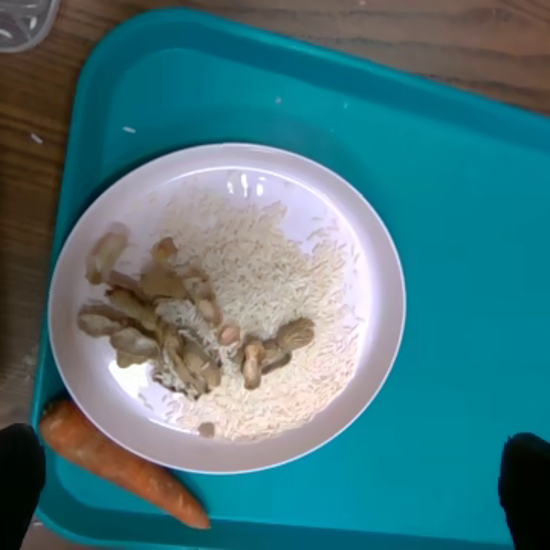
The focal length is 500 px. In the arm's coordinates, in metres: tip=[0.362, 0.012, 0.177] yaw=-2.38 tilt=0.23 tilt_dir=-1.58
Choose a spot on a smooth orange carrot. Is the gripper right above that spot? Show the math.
Smooth orange carrot: pixel (121, 462)
Spot straight below the gripper: (218, 247)
Error right in the image ≈ -0.057 m
Error up in the image ≈ -0.117 m
Image right, in the arm's axes = (cos(yaw), sin(yaw)) = (cos(-2.38), sin(-2.38)) = (-0.724, -0.690)
Image up, in the arm's axes = (-sin(yaw), cos(yaw)) = (0.690, -0.724)
Move = error right × image right + error up × image up = -0.057 × (-0.724, -0.690) + (-0.117) × (0.690, -0.724) = (-0.039, 0.124) m
Goal = tip + move = (0.362, 0.012) + (-0.039, 0.124) = (0.323, 0.136) m
Distance to move = √((-0.039)² + 0.124²) = 0.130 m
Lined up (within 0.02 m)? 0.130 ≥ 0.02, so no
